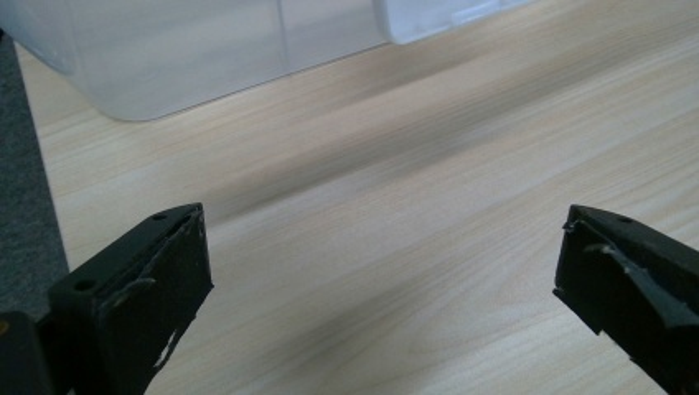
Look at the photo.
### Taking depth into account, what's the distance between the spot at (254, 119) and the spot at (681, 43)? In cm, please.
approximately 24 centimetres

### Say the depth of the spot at (454, 346). In cm, please.
approximately 15 centimetres

### What is the Euclidean distance between the spot at (615, 135) and the spot at (347, 135)? In cm, please.
approximately 14 centimetres

### the depth at the spot at (254, 119)? In cm, please.
approximately 17 centimetres

